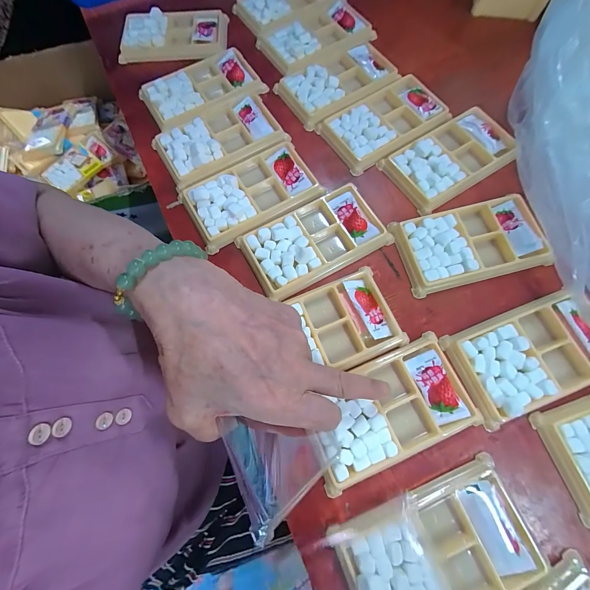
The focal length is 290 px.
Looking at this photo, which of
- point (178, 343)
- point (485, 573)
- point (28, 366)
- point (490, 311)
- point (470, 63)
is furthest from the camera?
point (470, 63)

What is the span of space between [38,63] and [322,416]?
850 millimetres

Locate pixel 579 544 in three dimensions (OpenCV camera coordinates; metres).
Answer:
(0.207, 0.181, 0.212)

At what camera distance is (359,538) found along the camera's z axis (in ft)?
0.688

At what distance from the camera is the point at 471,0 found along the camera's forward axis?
0.402 meters

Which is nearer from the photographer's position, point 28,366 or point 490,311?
point 28,366

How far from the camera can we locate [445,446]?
0.233 metres

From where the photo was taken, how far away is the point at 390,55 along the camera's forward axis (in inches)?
14.37

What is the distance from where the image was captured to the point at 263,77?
363 millimetres

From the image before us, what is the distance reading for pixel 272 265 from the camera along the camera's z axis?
274 mm

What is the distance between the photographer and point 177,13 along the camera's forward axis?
1.272 ft

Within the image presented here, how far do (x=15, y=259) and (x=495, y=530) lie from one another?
382 millimetres

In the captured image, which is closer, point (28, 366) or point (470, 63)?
point (28, 366)

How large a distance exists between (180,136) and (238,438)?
0.312 meters

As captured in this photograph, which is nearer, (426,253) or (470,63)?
(426,253)

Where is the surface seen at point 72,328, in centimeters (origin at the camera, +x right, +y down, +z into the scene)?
(-16.3, 2.4, 21.3)

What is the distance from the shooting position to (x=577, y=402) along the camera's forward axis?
0.776 feet

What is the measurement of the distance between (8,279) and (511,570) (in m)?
0.386

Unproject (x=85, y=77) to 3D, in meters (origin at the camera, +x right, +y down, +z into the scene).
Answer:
(-0.436, -0.453, 0.604)

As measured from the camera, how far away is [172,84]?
0.343 meters

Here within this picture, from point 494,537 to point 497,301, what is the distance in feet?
0.603

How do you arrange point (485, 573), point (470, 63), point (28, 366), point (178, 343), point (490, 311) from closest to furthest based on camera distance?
1. point (178, 343)
2. point (28, 366)
3. point (485, 573)
4. point (490, 311)
5. point (470, 63)

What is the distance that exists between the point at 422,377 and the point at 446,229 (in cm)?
14.4
